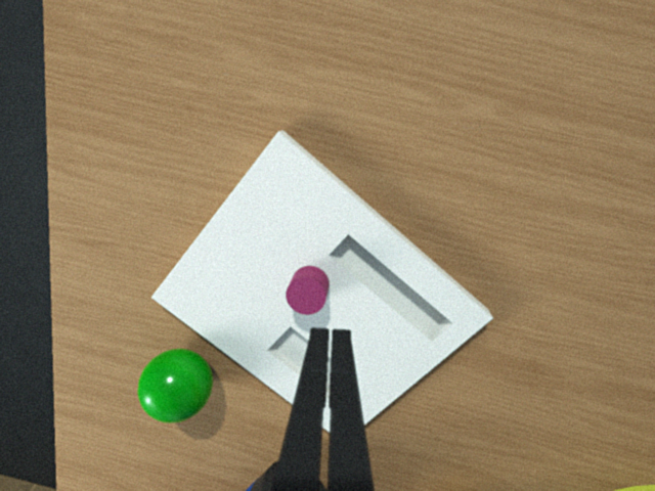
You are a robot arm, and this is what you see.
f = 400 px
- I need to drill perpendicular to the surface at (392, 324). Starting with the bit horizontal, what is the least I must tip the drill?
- 90°.
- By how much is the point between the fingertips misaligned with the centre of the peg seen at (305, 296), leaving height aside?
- 2cm.
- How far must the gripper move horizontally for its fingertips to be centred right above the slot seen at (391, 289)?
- 3cm.
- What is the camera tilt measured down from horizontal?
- 70°.
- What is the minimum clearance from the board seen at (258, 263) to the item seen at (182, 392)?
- 1cm.
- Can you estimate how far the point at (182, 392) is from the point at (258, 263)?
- 8cm.
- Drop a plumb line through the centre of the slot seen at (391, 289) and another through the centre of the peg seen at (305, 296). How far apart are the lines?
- 4cm.
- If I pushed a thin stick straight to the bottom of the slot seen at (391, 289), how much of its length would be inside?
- 1cm.
